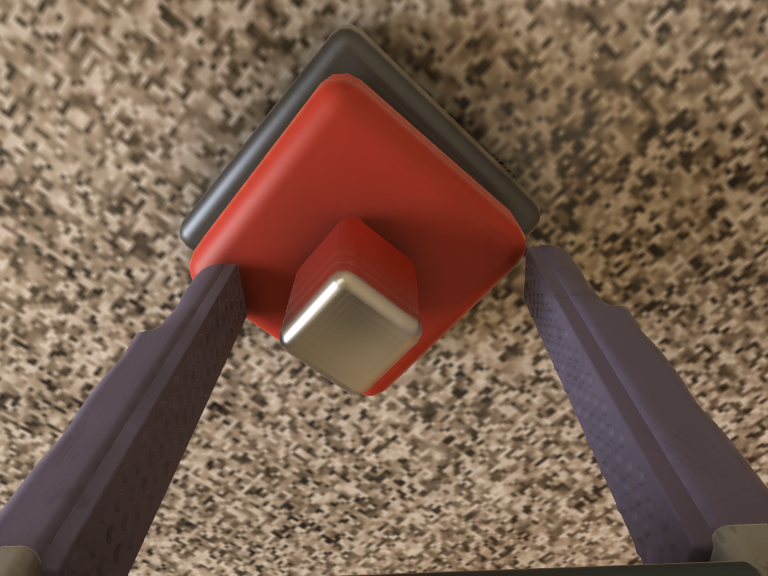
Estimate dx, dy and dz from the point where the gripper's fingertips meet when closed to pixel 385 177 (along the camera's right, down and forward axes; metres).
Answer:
(0.001, -0.028, -0.013)

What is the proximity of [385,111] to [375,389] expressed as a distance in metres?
0.087

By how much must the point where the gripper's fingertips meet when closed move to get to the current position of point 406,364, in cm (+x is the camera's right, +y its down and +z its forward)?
(0.8, 2.6, 1.6)

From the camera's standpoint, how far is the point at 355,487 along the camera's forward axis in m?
0.284

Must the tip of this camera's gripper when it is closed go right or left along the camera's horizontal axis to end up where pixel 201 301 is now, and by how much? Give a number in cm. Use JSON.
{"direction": "left", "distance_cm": 4.5}

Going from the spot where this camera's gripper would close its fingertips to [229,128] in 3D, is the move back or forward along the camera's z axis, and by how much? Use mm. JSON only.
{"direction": "forward", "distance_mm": 36}

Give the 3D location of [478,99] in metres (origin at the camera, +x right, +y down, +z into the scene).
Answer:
(0.032, -0.065, 0.200)

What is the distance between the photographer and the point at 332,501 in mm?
288

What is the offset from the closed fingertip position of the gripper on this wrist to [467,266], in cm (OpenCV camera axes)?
(2.4, -0.4, -0.1)

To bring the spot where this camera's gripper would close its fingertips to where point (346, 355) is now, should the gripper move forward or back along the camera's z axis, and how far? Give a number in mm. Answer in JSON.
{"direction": "back", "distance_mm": 35}

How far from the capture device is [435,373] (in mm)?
253

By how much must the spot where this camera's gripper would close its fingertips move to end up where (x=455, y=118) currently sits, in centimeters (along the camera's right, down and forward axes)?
(2.5, -5.7, 3.5)

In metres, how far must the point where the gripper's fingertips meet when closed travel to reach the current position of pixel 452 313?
0.024

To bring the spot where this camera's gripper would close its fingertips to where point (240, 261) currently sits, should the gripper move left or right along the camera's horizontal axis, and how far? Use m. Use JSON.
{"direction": "left", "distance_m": 0.041}

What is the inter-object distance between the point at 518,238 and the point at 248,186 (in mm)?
77

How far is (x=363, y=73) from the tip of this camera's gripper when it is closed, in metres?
0.061

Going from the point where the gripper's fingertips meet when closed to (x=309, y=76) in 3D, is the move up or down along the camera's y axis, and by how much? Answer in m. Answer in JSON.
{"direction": "up", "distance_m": 0.060}

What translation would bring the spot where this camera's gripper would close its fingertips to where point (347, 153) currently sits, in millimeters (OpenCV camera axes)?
(-9, -33, -16)

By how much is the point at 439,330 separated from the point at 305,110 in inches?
2.95

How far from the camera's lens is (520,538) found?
0.301m
